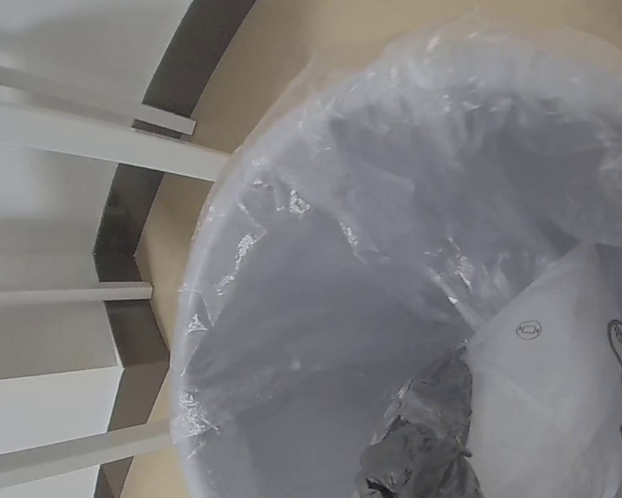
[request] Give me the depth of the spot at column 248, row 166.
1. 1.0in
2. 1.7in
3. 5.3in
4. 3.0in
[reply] 3.
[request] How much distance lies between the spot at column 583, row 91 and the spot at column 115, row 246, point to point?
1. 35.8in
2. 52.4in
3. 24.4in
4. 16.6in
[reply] 1.
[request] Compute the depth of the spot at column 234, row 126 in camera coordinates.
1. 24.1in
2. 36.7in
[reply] 1.
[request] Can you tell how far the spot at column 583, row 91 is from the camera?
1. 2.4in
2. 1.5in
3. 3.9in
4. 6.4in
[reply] 1.
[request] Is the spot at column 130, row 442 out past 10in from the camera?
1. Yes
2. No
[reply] 1.
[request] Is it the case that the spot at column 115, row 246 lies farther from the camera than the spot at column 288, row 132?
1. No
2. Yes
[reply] 2.
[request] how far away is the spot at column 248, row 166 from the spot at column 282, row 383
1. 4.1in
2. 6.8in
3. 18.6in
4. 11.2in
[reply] 1.
